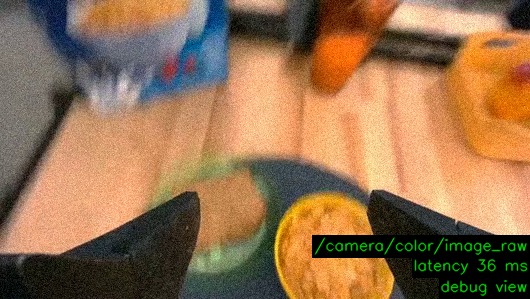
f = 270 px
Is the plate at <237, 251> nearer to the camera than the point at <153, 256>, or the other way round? The point at <153, 256>.
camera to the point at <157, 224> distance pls Around 7.3 centimetres.
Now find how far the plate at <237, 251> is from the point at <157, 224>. Around 24.5 centimetres.
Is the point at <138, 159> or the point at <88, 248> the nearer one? The point at <88, 248>.
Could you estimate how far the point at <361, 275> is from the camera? Around 26.9 centimetres.
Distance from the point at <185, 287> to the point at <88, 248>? Around 26.1 centimetres.
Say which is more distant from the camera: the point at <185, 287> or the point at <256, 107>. The point at <256, 107>.
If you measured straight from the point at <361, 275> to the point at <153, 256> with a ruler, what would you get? Around 25.7 centimetres.
